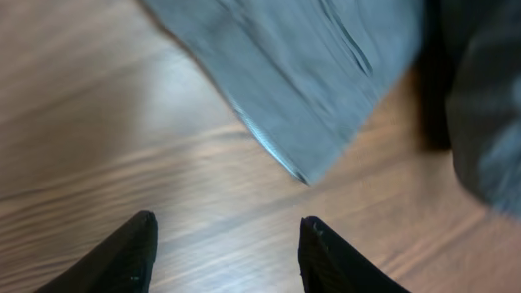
(1) Would a 0.08 m advance of the TCP along its approach vector fall short of the grey cloth at (290, 7)?
Solution: yes
(2) What move in the plane perpendicular to the gripper's axis makes the tool tip face the grey cloth at (290, 7) head-on? (in m) Roughly is fine. Just the number. Use signs: + is left and down.
Solution: [-0.05, -0.03]
